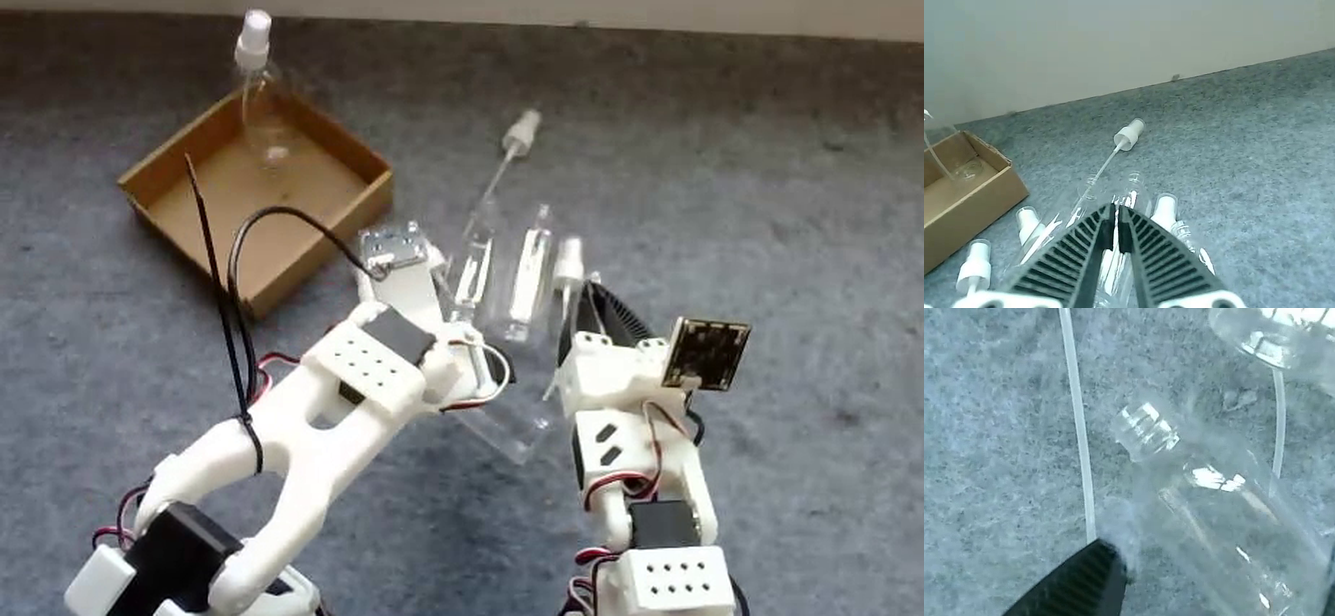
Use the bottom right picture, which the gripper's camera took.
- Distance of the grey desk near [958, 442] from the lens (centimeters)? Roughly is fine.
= 14
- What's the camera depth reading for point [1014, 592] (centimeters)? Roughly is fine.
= 15
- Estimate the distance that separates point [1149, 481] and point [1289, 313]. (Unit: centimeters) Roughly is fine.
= 7
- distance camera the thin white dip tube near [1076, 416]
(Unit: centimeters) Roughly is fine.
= 14
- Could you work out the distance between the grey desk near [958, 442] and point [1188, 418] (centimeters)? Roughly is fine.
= 8
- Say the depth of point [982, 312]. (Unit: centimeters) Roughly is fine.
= 13
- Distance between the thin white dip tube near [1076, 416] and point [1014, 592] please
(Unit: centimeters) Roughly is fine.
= 7
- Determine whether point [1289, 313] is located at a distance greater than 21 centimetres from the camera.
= No
